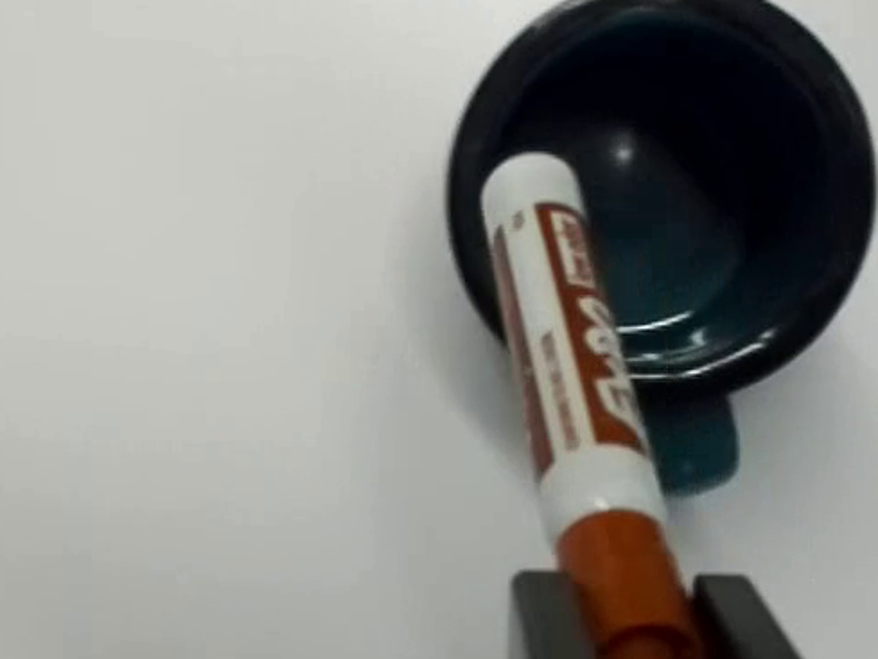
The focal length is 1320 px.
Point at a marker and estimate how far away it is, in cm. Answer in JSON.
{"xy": [568, 324], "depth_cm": 21.3}
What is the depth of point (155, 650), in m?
0.446
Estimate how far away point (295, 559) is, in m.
0.436
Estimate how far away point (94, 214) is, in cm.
41.6
